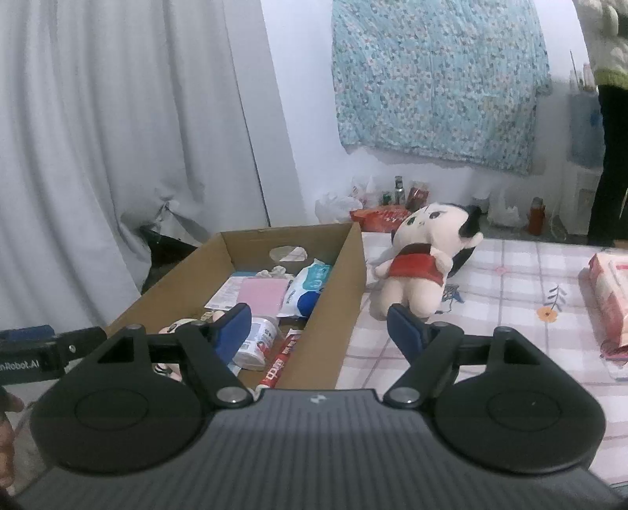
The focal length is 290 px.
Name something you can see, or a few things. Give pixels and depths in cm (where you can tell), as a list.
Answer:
- box (342, 283): 37.8 cm
- checked sheet (510, 275): 41.5 cm
- pink packet (610, 302)

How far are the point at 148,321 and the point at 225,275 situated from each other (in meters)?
0.21

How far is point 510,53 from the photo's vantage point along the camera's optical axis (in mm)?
1081

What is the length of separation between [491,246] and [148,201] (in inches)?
58.33

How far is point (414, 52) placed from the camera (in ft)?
4.49

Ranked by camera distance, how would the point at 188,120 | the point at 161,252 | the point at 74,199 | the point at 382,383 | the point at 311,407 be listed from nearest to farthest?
1. the point at 311,407
2. the point at 382,383
3. the point at 74,199
4. the point at 188,120
5. the point at 161,252

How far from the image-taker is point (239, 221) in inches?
63.51

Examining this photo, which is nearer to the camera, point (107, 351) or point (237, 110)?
point (107, 351)

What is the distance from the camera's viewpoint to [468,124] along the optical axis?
1.41m

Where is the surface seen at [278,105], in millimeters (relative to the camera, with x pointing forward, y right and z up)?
(1389, -204, 682)

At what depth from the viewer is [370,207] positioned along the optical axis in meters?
1.71

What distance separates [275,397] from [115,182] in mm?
1455

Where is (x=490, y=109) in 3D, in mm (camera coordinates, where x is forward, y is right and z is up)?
(1302, 946, 716)

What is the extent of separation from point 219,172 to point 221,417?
1.55 metres

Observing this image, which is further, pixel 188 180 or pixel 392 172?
pixel 392 172

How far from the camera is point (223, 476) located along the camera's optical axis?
0.111ft

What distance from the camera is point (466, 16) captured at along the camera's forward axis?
1101mm

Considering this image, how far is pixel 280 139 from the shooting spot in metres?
1.48
